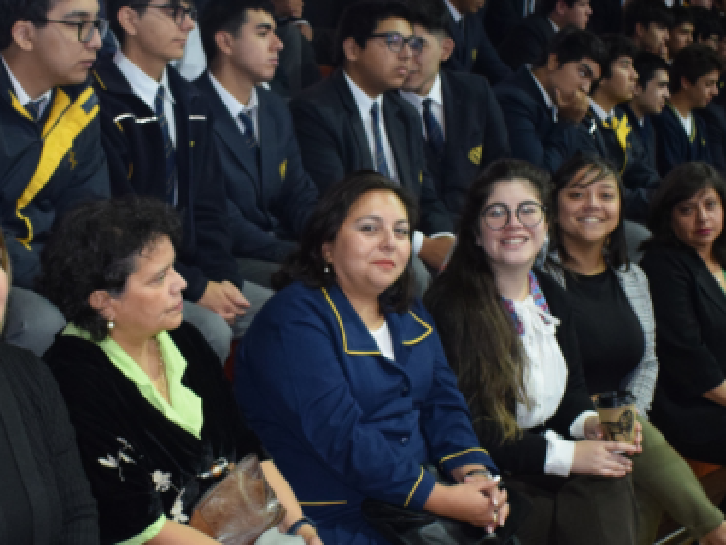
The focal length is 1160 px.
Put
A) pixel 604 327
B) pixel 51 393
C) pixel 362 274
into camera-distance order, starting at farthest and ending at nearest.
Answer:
pixel 604 327 → pixel 362 274 → pixel 51 393

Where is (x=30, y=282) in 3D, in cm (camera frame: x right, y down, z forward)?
(-69, 2, 237)

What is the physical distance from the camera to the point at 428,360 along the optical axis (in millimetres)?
2414

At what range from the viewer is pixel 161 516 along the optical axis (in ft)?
6.14

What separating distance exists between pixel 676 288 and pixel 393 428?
1354 millimetres

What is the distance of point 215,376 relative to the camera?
2109 mm

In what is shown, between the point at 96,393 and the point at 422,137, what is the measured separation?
220 centimetres

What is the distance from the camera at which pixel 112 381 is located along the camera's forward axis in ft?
6.25

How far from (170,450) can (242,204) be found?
1.34 metres

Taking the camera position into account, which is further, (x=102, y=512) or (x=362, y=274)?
(x=362, y=274)

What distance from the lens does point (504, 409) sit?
2591mm

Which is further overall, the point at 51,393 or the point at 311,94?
the point at 311,94

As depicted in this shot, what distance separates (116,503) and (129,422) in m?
0.14

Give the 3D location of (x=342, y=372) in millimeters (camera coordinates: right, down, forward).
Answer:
(-41, 193, 2234)

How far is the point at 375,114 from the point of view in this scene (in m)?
3.69

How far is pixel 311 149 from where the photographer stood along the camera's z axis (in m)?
3.53

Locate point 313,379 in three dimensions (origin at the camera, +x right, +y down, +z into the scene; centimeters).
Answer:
(-10, 20, 219)

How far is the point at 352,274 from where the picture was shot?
2.29 m

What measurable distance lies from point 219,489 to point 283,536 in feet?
0.47

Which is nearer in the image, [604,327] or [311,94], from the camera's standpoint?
[604,327]

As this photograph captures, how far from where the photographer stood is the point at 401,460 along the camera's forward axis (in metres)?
2.20

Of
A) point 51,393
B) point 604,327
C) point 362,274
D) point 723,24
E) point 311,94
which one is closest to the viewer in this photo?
point 51,393

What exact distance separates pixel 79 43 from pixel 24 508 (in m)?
1.18
